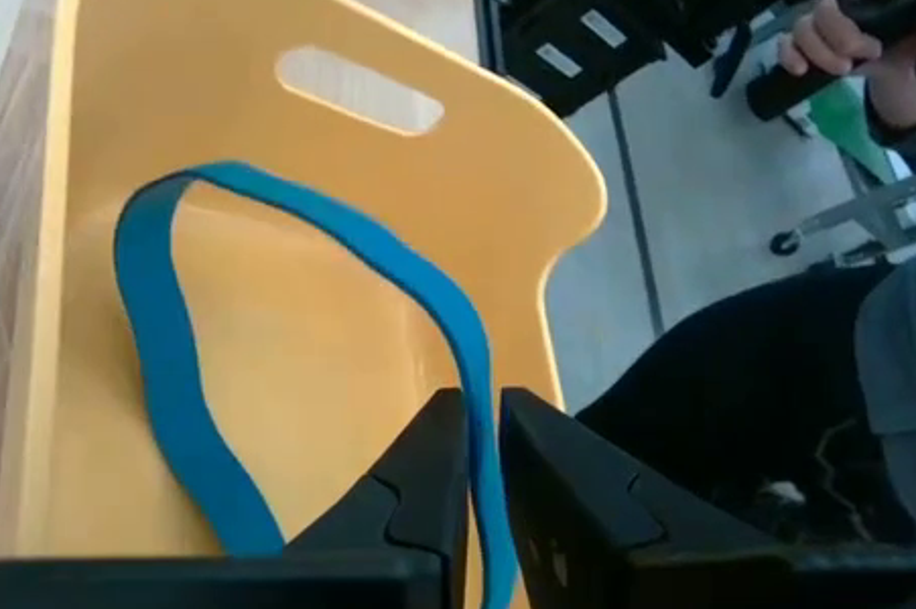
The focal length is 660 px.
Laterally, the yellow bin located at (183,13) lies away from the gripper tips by 5.6 centimetres left.
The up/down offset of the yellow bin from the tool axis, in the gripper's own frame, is 6.3 centimetres up.
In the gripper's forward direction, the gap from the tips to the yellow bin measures 4.2 centimetres.
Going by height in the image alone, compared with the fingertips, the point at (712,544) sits lower.
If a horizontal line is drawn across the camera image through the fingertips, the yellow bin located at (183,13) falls above it.
